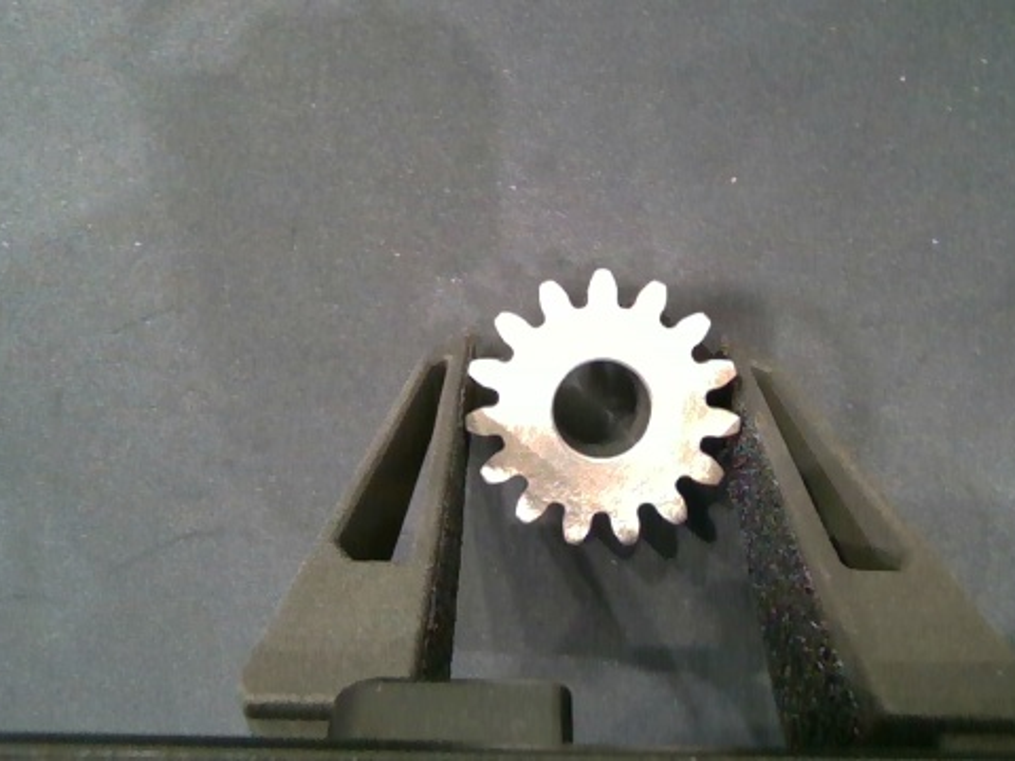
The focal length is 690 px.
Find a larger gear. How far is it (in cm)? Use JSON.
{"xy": [593, 476], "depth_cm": 10.9}
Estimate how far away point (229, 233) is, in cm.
13.3
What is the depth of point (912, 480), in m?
0.132
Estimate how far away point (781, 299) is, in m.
0.131
